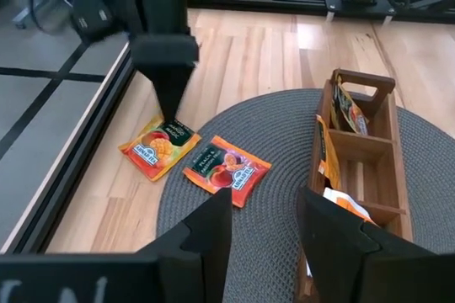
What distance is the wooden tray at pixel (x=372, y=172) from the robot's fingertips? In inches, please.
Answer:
9.0
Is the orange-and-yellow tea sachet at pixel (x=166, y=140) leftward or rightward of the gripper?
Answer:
left
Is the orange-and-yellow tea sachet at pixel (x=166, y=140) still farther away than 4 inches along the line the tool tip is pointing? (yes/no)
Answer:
Yes.
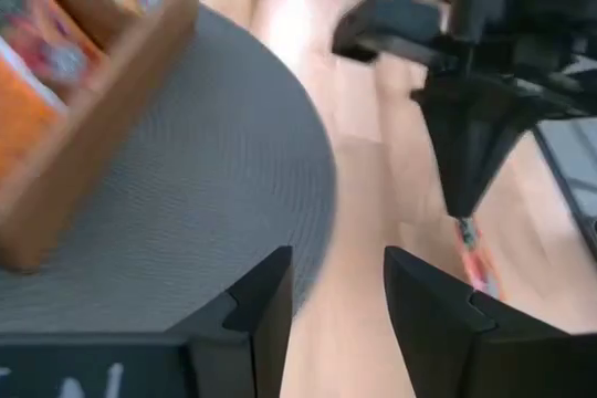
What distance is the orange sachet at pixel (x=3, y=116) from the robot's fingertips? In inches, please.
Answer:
6.9
